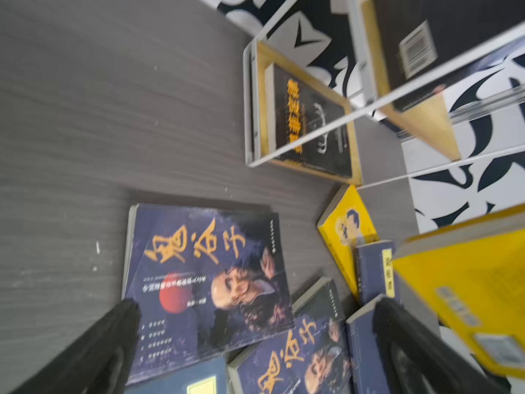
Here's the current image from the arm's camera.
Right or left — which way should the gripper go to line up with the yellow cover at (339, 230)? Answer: right
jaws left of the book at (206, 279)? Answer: no
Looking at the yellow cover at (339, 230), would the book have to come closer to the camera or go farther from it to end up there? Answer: farther
